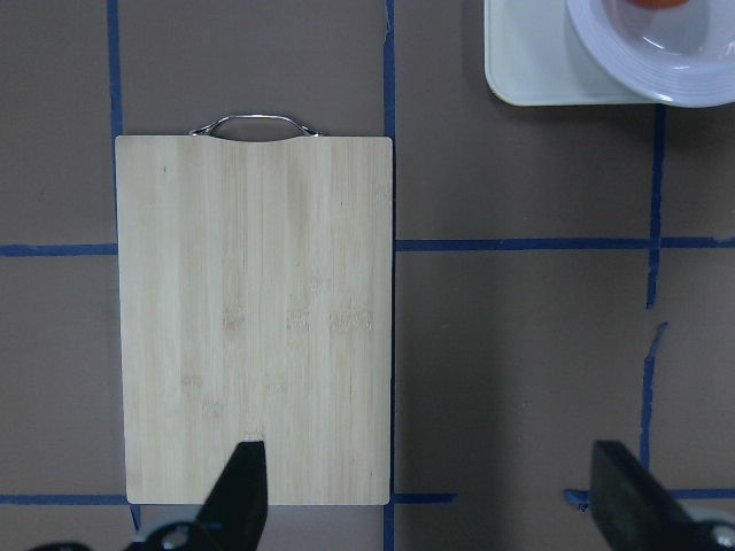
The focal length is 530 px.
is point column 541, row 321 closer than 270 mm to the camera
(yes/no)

No.

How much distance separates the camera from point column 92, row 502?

510 mm.

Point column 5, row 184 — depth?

481 mm.

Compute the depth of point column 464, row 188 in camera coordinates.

480 mm.

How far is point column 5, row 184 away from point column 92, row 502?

309 mm.

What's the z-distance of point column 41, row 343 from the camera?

495 mm.

